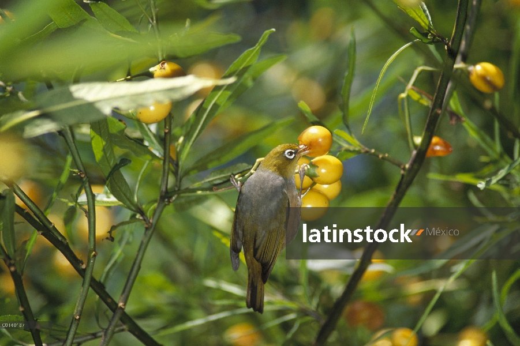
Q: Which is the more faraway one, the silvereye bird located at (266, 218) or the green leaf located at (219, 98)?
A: the green leaf
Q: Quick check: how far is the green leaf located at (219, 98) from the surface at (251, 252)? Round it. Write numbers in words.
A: thirteen centimetres
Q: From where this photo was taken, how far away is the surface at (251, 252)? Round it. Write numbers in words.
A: thirty-eight centimetres
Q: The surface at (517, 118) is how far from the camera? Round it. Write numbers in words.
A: fifty-five centimetres
